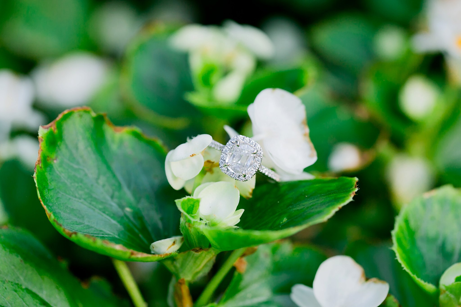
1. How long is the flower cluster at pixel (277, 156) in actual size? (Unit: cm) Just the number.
5.0
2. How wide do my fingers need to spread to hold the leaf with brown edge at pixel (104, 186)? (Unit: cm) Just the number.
4.5
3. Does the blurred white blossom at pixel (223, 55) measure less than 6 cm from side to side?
yes
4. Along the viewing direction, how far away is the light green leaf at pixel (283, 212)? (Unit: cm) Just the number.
15.2
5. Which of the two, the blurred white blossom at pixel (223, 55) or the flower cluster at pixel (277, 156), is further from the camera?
blurred white blossom
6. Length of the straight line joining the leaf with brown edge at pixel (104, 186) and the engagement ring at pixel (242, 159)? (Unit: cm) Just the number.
3.7
